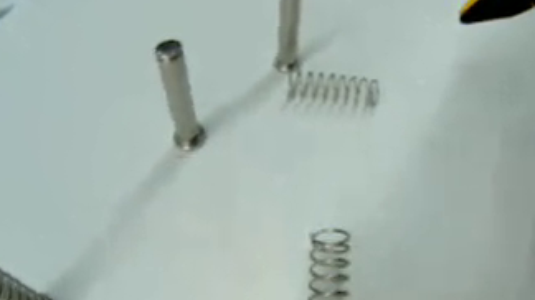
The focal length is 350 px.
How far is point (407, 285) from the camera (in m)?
0.138
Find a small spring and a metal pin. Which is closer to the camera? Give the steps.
Small spring: at (306, 84), depth ≈ 20.2 cm
Metal pin: at (189, 137), depth ≈ 16.3 cm
Compare the depths: 16.3 < 20.2
Closer: metal pin
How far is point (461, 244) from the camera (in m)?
0.152
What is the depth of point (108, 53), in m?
0.207
